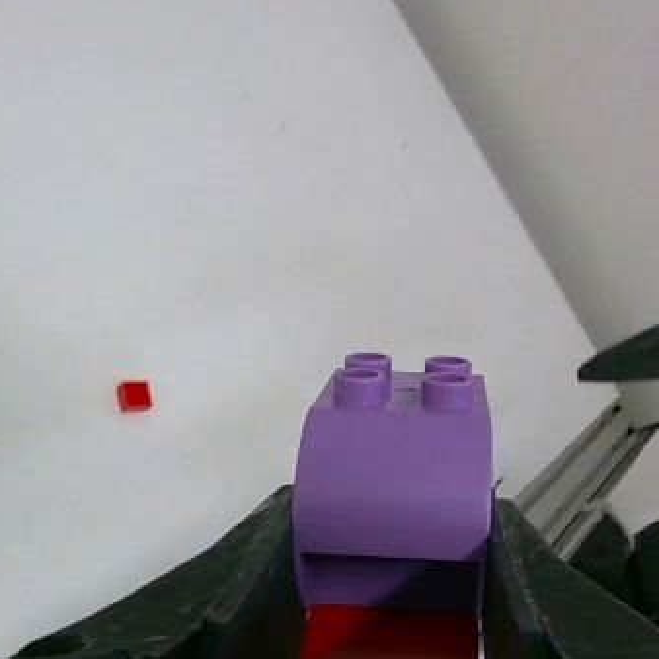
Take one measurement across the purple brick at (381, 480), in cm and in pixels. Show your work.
Physical span ≈ 3.2 cm
Endpoints: (297, 477), (492, 485)
Span in the image = √((492 − 297)² + (485 − 477)²) = 195 px
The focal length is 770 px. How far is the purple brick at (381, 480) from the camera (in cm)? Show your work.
Depth = focal length × physical span / span in the image = 770 × 3.2 / 195 = 12.6 cm
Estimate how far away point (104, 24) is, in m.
0.543
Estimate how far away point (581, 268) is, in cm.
87.2
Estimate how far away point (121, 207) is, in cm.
49.8
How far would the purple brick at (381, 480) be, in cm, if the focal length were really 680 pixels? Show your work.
Depth = focal length × physical span / span in the image = 680 × 3.2 / 195 = 11.2 cm
